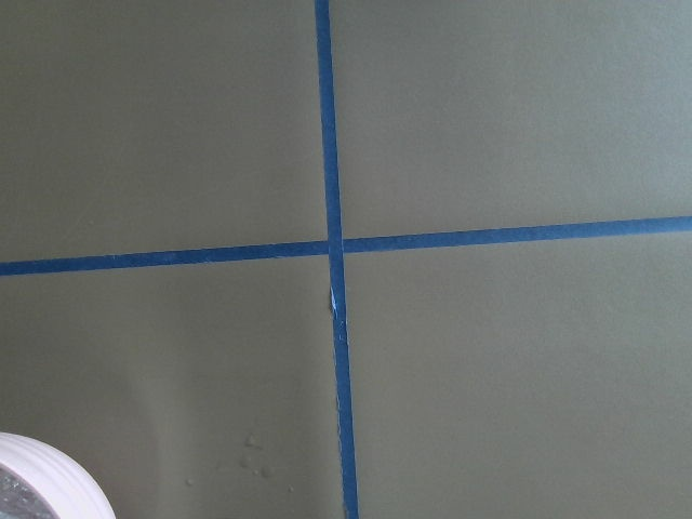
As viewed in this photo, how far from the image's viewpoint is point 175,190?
36.3 centimetres

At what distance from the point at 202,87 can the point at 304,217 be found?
0.399 ft

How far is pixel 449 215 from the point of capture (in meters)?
0.353

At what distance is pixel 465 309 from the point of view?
35.1 cm

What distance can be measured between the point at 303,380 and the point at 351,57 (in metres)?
0.233

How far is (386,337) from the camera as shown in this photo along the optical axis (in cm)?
35.3

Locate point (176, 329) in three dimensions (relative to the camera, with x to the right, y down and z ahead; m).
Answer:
(-0.123, 0.051, 0.360)

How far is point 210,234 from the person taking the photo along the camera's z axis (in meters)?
0.361

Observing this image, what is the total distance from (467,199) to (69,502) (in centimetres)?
30.6

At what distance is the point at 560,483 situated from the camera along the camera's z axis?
345 mm

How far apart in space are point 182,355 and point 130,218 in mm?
106

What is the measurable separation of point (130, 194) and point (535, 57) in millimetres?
307

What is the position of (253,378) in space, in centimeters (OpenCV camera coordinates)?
(-6.7, 8.6, 35.6)

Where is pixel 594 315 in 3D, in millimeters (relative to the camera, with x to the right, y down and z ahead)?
(171, 40, 347)

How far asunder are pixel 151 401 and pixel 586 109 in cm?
37.2

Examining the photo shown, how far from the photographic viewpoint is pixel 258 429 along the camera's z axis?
0.355m

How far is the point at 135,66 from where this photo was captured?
0.368 m

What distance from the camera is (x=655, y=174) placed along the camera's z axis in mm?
348
